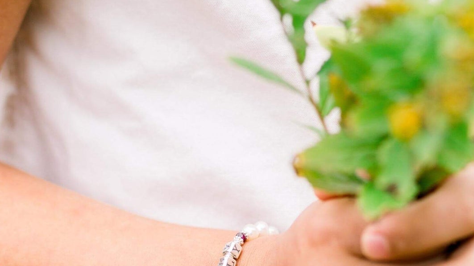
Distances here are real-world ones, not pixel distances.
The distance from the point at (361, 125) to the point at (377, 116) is 6 millimetres.
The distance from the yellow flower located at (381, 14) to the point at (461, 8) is 25 millimetres.
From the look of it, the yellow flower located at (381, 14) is 350 millimetres from the camera.
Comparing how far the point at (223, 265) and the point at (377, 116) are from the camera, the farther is the point at (223, 265).
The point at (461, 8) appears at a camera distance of 340 millimetres.
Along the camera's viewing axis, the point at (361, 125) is 352 millimetres out.
